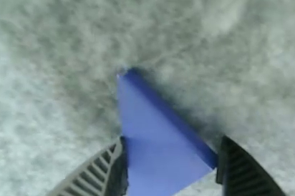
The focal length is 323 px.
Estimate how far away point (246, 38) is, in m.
0.105
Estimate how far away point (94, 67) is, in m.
0.107
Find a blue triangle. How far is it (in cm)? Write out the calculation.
Pixel: (159, 152)
Opposite edges: (117, 97), (177, 191)
Size in pixels = sqrt((177 - 117)**2 + (191 - 97)**2) = 112 px
Real size ~ 4.2 cm
Depth = focal length * real size / size in pixels = 323 * 4.2 / 112 = 12.1 cm
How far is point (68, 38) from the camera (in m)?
0.101
